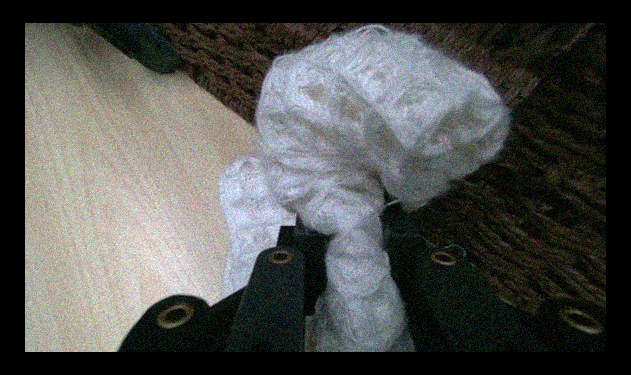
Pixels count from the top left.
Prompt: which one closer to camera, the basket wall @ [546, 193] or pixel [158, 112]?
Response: the basket wall @ [546, 193]

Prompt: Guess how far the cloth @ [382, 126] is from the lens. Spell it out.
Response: three inches

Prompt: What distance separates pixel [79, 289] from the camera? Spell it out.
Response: five inches

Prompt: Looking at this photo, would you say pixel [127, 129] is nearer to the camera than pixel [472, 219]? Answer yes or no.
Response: no

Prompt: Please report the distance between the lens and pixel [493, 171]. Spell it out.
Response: three inches

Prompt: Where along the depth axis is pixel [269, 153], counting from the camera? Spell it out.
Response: three inches

